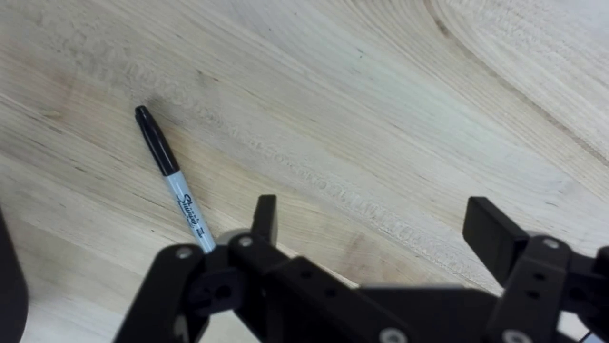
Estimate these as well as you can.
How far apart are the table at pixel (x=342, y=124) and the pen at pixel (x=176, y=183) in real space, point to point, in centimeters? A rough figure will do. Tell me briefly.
Straight-line distance, the table at pixel (x=342, y=124) to the pen at pixel (x=176, y=183): 13 cm.

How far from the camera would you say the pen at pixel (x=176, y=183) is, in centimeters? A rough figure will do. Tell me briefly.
From the viewpoint of this photo, the pen at pixel (x=176, y=183) is 26 cm away.

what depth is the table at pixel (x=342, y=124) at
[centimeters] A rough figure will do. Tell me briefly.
The camera sees the table at pixel (x=342, y=124) at a depth of 26 cm.

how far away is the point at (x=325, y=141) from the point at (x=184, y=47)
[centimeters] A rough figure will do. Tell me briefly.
Measured in 3D, the distance from the point at (x=184, y=47) to the point at (x=325, y=141) is 12 cm.

